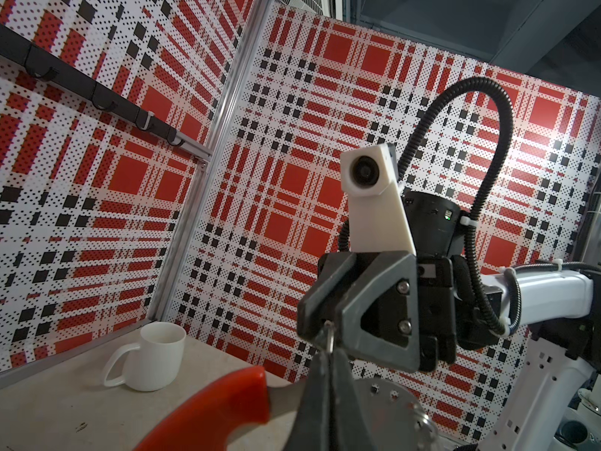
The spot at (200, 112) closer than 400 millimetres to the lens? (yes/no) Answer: No
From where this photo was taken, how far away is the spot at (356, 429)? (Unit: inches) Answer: About 2.4 inches.
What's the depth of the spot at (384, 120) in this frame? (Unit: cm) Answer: The spot at (384, 120) sits about 68.7 centimetres away.
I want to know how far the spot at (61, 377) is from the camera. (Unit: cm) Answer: 49.0 centimetres from the camera.
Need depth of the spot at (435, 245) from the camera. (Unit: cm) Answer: About 22.2 centimetres.
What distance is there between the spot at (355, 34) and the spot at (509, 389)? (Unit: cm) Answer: Around 99.8 centimetres, point to point.
